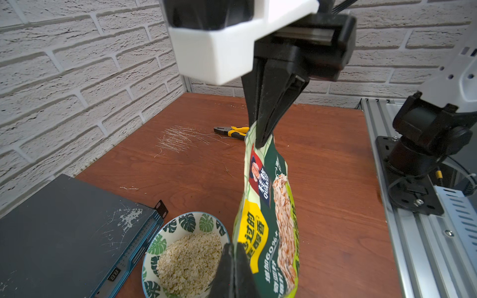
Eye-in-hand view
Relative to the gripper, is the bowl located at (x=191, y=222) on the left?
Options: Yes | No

Yes

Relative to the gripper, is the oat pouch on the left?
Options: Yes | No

No

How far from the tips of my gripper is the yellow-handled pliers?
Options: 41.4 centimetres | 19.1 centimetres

41.4 centimetres

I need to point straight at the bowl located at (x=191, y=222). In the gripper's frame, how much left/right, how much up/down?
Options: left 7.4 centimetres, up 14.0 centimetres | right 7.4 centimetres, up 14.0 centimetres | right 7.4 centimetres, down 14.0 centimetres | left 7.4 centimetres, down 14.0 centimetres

left 7.4 centimetres, down 14.0 centimetres

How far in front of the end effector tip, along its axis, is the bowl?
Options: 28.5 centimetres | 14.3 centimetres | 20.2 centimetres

14.3 centimetres

